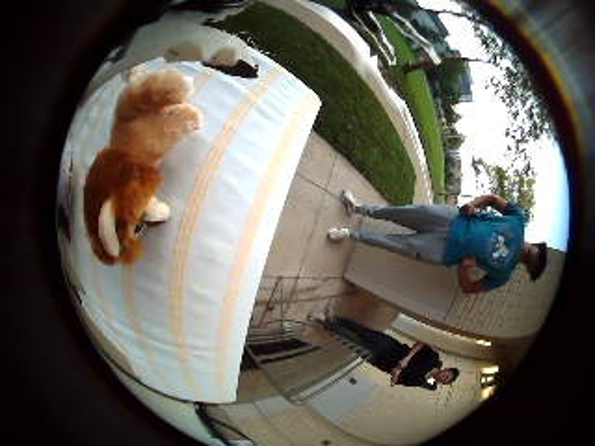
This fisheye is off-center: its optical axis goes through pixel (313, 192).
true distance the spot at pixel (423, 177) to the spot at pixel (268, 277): 468.8 centimetres
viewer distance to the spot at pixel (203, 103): 10.1 centimetres
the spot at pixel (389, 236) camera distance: 100.5 centimetres
